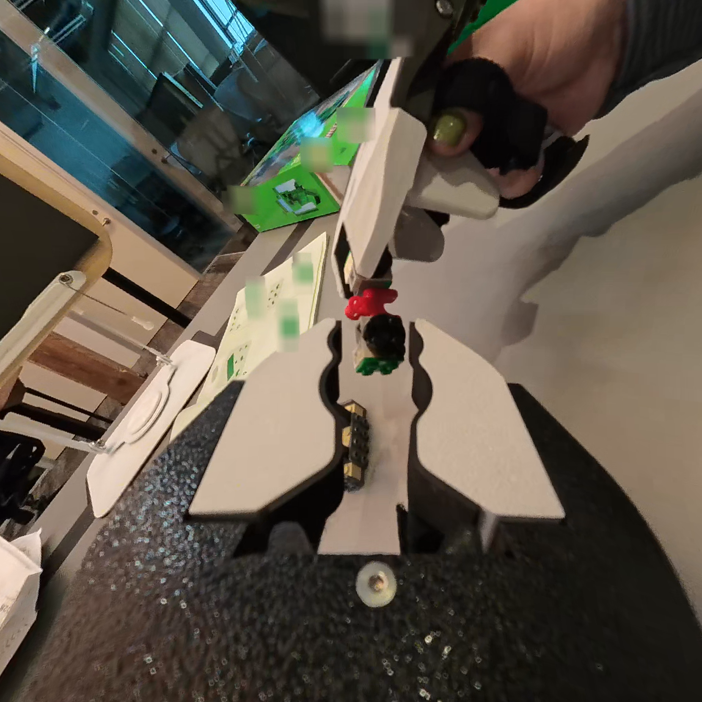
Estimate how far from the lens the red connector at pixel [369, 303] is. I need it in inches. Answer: Approximately 5.4 in
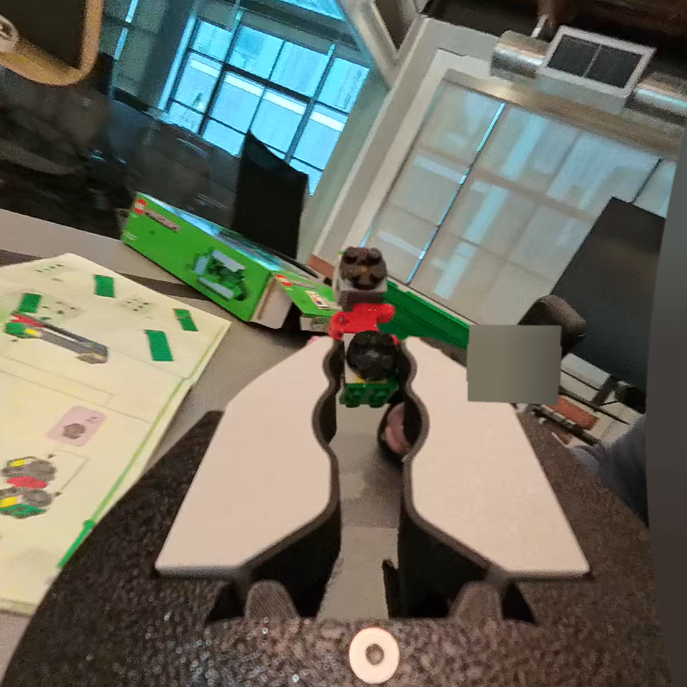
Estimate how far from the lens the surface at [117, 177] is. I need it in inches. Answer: Approximately 128.9 in
